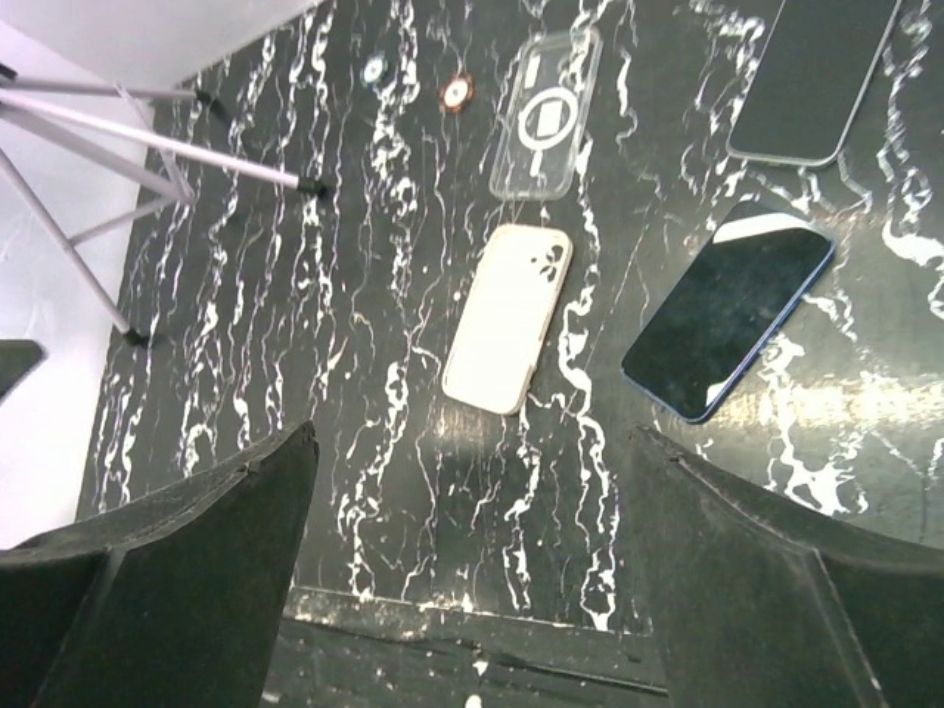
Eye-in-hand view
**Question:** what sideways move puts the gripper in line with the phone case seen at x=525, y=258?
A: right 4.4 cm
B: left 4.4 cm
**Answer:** A

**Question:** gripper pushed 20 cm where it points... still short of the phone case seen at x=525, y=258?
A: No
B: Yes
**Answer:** B

